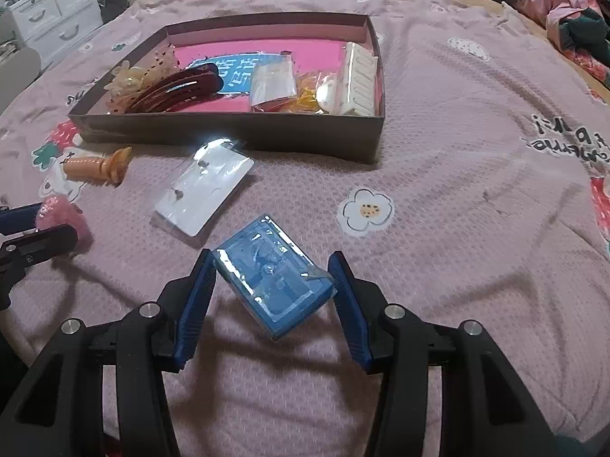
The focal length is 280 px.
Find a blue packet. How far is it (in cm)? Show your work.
Position in the image: (280, 286)
Edge pixels: (241, 298), (302, 251)
Apparent size = sqrt((302 - 241)**2 + (298 - 251)**2) = 77 px
Physical size ~ 2.9 cm
Distance = focal length * physical size / apparent size = 280 * 2.9 / 77 = 10.5 cm
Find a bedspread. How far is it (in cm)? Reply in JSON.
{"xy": [502, 171], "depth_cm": 15.4}
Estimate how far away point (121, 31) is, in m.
0.51
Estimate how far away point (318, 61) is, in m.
0.28
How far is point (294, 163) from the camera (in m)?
0.19
